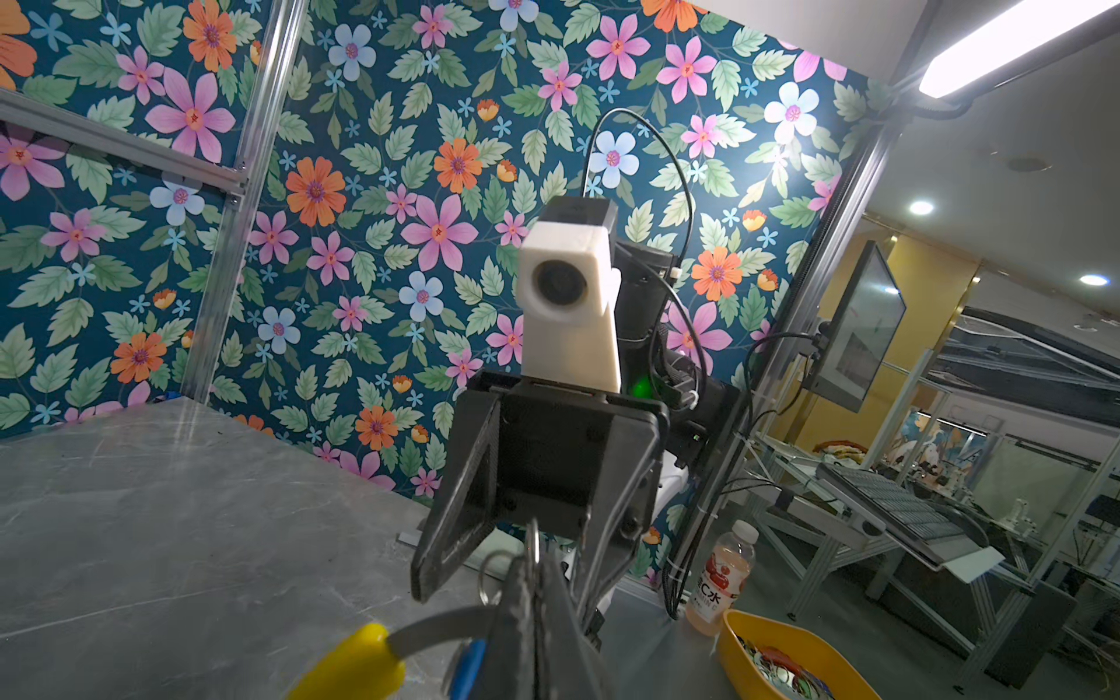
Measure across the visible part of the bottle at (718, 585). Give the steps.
Real size ≈ 19.9 cm
Opposite edges: (697, 629), (749, 524)
Size in pixels = sqrt((749 - 697)^2 + (629 - 524)^2) = 117 px
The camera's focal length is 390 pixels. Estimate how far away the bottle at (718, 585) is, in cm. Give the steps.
Depth = focal length * real size / size in pixels = 390 * 19.9 / 117 = 66.3 cm
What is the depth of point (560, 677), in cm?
6.1
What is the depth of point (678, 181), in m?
0.678
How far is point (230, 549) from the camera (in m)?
0.499
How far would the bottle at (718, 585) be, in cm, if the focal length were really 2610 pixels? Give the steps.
Depth = focal length * real size / size in pixels = 2610 * 19.9 / 117 = 443.9 cm
